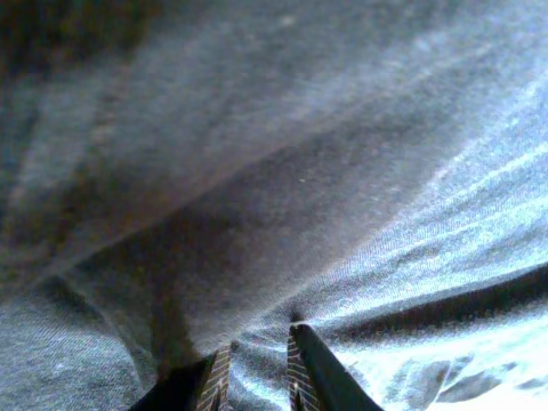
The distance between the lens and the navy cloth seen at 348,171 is 0.09 meters.
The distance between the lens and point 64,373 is 0.09 meters.
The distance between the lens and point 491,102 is 0.09 meters.
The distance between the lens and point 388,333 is 0.14 meters.
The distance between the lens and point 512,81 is 0.09 meters.
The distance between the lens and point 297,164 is 0.09 meters.
